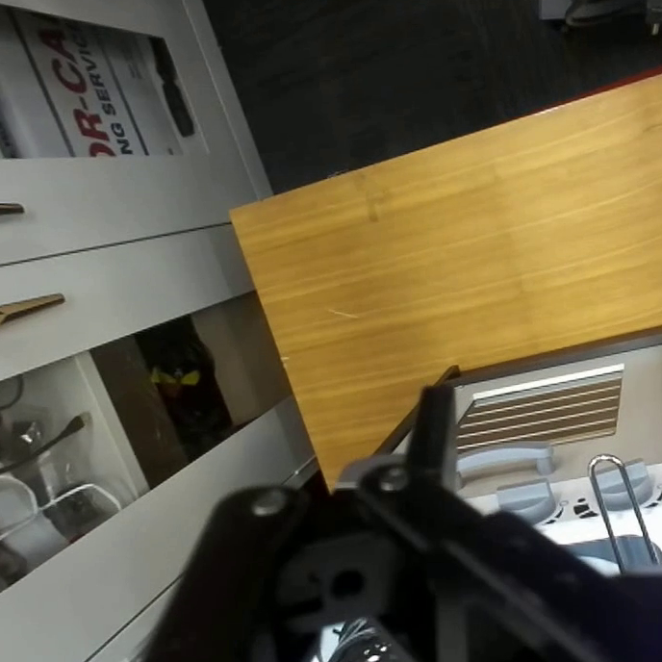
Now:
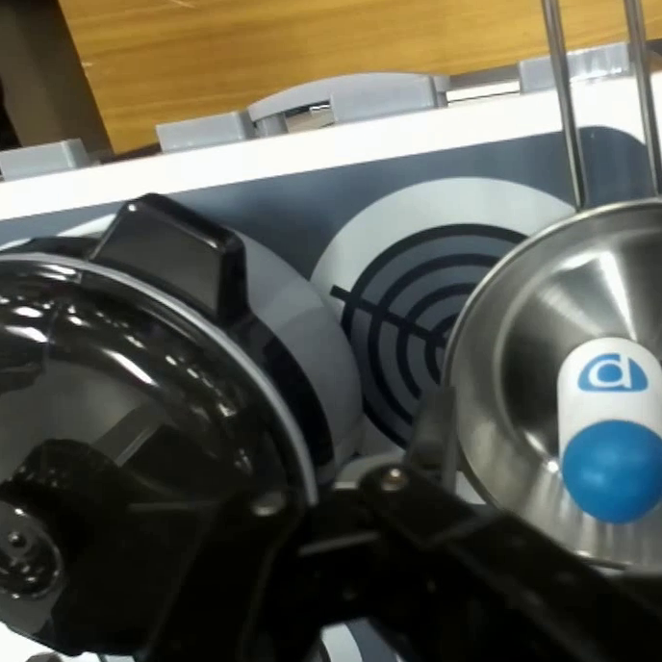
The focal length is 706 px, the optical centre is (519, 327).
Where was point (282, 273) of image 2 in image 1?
hidden
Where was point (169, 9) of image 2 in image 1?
[342, 319]
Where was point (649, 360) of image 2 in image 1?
out of view
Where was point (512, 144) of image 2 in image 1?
[593, 541]
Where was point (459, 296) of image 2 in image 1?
hidden
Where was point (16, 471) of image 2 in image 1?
out of view
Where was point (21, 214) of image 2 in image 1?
hidden
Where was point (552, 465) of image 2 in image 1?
out of view
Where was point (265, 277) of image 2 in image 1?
hidden
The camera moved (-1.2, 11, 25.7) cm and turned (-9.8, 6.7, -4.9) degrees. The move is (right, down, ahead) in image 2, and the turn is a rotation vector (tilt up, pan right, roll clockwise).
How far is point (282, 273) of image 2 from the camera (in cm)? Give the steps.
Same point in image 1: hidden, so can't triangulate
Estimated depth ≈ 20.5 cm
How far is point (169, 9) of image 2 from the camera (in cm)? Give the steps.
Same point in image 1: (342, 319)
Lens distortion: small
Without the rotation = (342, 319) rotated by (9.8, -6.7, 4.9) degrees = (254, 174)
Parallax in y = 174 - 9 = 165 px
Pixels from centre = 174 - 327 = -153 px
Depth = (focal length * move down - pixels from centre * move ahead) / parallax = (706 * 11 - (-153) * 25.7) / 165 = (7766 - (-3932.1)) / 165 = 11698.1 / 165 = 70.9 cm
